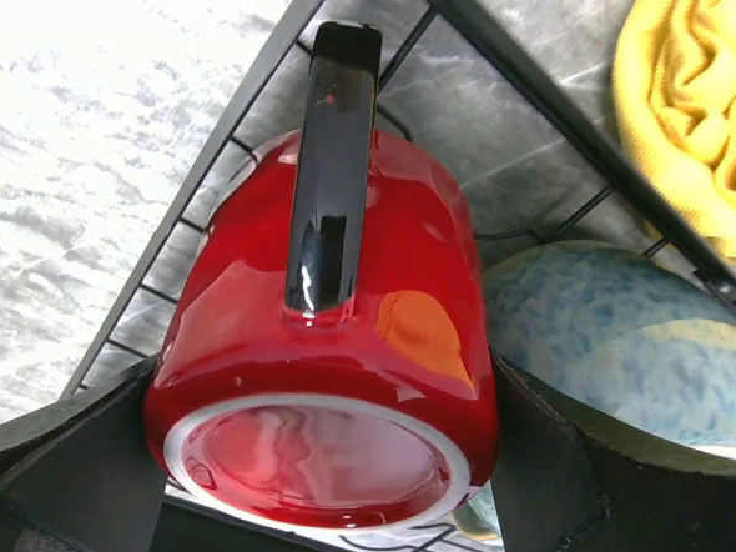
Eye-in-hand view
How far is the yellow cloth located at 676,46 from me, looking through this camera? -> 14.3 cm
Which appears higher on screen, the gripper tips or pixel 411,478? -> the gripper tips
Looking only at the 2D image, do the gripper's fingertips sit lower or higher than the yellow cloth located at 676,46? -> lower
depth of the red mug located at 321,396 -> 8.8 cm
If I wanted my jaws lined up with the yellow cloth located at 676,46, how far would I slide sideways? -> right: 10.3 cm
